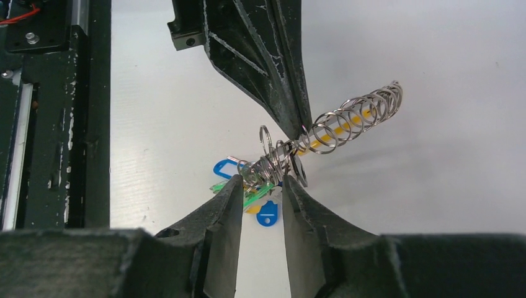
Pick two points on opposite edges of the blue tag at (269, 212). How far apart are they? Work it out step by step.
True span ~ 2.6 cm
Endpoints: (262, 224), (275, 203)
Span in pixels = sqrt((275 - 262)**2 + (224 - 203)**2) = 25 px
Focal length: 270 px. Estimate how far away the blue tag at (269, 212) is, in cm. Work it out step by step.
Depth = focal length * true span / span in pixels = 270 * 2.6 / 25 = 28.1 cm
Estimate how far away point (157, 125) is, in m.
0.31
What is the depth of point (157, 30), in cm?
36.3
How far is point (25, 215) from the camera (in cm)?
26.7
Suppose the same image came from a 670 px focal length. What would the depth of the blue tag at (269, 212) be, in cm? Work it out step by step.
Depth = focal length * true span / span in pixels = 670 * 2.6 / 25 = 69.7 cm
